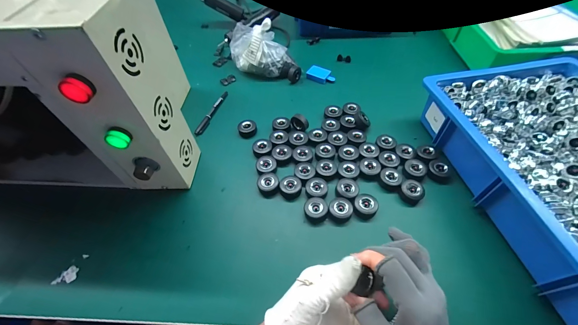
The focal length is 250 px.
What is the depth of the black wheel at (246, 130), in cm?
51.8
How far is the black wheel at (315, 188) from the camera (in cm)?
43.2
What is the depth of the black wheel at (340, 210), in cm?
40.6
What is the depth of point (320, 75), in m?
0.617
